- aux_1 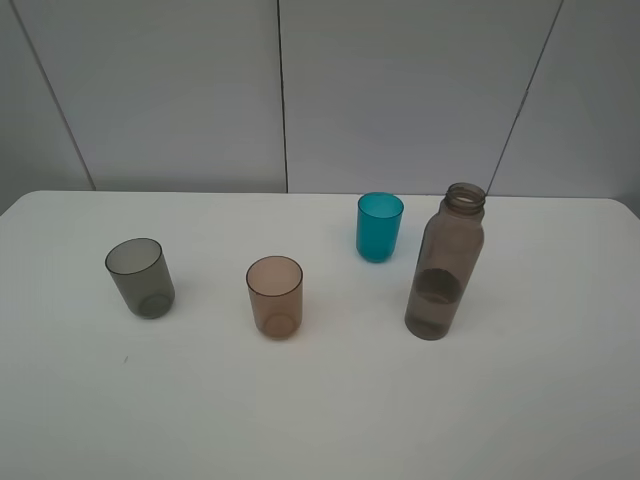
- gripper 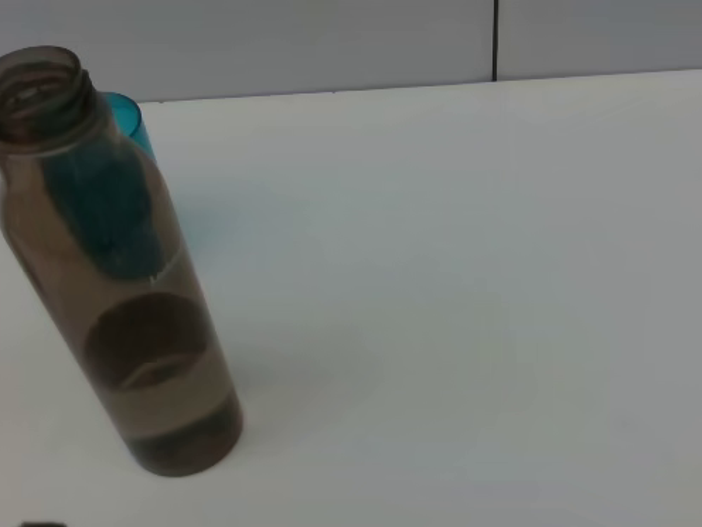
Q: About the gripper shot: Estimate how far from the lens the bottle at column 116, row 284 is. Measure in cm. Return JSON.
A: {"result_cm": 32.7}
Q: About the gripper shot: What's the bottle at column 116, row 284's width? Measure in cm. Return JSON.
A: {"result_cm": 5.8}
